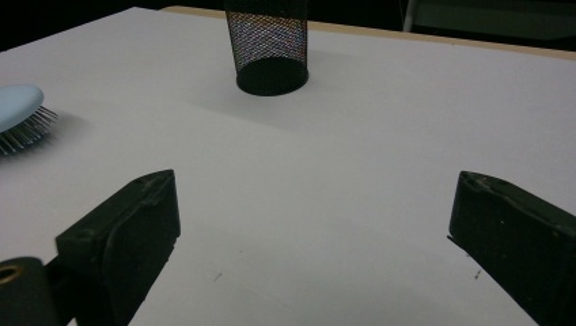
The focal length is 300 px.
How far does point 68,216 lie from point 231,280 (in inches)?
5.22

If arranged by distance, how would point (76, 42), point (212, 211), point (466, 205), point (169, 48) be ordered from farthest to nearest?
point (76, 42), point (169, 48), point (212, 211), point (466, 205)

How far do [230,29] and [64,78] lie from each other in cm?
24.5

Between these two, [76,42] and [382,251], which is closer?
[382,251]

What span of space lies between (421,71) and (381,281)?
0.260m

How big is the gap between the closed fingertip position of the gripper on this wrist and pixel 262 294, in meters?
0.084

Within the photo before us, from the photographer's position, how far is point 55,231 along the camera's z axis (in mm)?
199

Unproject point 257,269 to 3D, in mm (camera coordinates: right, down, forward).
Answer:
(-17, 62, 171)

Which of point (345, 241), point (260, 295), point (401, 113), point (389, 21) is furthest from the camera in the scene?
point (389, 21)

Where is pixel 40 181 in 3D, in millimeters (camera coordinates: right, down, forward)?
(-199, 15, 236)

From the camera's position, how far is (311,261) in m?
0.172

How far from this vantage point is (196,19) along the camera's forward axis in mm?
514

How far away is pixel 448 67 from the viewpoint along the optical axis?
13.17 inches

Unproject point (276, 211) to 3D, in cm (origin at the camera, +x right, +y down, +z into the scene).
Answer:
(-0.7, 3.3, 20.1)

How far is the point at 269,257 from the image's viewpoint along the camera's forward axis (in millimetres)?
176

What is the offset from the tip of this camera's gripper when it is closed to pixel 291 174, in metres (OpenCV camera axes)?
(-0.006, 0.003, 0.114)

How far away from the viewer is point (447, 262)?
16.7 centimetres

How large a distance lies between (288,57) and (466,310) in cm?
24.5

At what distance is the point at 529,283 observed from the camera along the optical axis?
0.222 ft

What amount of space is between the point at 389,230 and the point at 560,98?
240mm

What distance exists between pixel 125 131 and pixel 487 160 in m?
0.313

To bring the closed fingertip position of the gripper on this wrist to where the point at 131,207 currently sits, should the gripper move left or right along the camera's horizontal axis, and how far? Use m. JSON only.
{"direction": "left", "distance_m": 0.043}

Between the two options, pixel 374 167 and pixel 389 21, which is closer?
pixel 374 167

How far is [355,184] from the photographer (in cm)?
21.5

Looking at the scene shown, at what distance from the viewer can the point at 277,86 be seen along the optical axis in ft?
1.008

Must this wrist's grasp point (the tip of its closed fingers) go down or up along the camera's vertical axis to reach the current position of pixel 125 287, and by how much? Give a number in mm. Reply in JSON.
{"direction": "down", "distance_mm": 19}

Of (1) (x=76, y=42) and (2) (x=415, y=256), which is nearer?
(2) (x=415, y=256)
